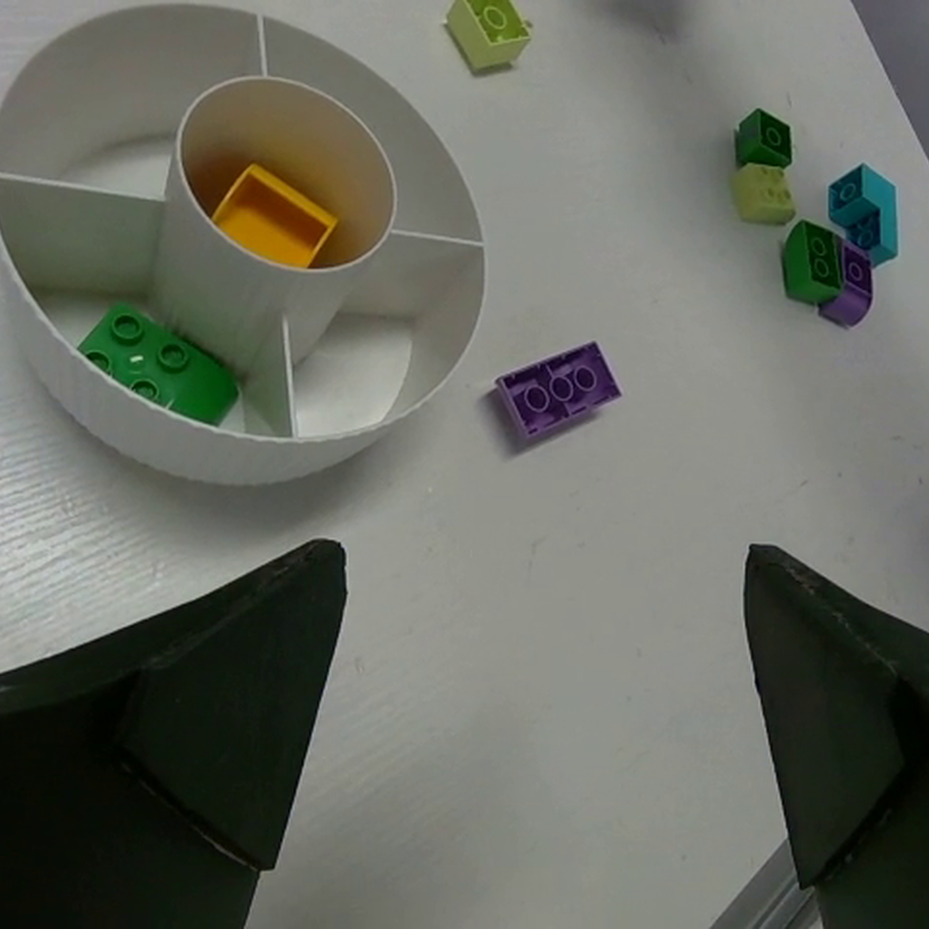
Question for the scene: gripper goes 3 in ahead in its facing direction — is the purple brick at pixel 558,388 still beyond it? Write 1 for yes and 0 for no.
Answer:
1
